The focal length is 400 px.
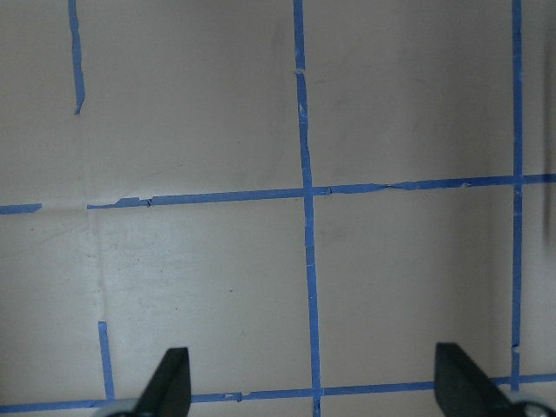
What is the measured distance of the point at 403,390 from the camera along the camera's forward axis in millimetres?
480

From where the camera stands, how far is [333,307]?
1.538ft

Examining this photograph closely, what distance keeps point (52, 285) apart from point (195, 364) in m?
0.19

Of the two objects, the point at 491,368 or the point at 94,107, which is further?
the point at 491,368

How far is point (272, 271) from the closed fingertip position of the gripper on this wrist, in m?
0.30

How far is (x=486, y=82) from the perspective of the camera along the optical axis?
44.2 cm

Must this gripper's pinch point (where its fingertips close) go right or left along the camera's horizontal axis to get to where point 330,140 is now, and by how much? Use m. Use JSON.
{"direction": "right", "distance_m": 0.044}

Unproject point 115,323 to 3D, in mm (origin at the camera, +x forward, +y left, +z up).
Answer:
(469, 191, -134)

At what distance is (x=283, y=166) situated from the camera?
0.45 m

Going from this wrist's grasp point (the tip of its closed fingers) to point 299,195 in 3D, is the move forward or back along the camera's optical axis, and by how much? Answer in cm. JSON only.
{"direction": "forward", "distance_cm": 29.4}

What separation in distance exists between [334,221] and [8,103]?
384 millimetres

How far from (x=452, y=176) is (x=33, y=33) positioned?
0.48 metres

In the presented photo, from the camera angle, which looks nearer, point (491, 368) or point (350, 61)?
point (350, 61)

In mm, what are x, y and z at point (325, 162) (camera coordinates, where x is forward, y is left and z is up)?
(451, -51, 51)

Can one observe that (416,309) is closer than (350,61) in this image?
No

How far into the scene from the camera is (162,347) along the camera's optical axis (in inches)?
18.62

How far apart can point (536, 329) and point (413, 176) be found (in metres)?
0.23

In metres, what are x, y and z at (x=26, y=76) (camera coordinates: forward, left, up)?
(0.439, 0.276, 0.145)

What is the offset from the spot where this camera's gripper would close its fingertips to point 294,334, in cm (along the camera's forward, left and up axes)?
(31.2, -0.5, -8.9)

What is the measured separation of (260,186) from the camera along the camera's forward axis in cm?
45.3

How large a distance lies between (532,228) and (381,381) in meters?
0.25

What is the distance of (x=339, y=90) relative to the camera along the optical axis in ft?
1.45

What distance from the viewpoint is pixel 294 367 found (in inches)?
18.76

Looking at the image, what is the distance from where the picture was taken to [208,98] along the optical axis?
443 millimetres

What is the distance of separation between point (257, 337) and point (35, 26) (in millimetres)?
423
